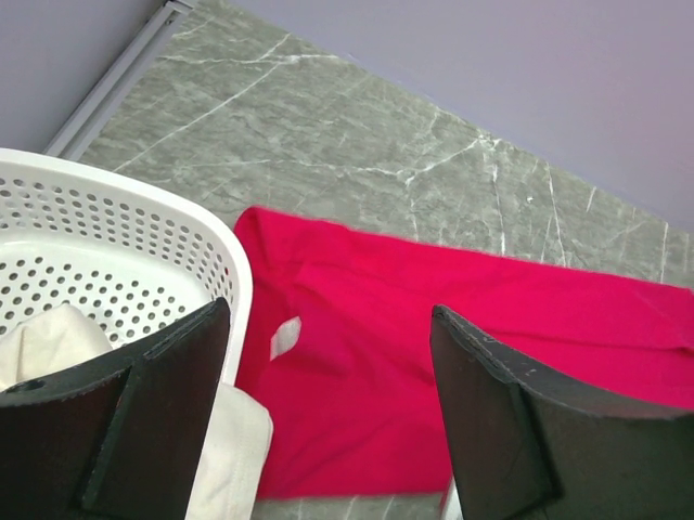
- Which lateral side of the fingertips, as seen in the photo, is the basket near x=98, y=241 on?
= left
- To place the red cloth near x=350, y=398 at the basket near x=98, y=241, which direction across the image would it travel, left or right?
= left
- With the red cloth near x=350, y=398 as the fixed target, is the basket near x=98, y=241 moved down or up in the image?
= down
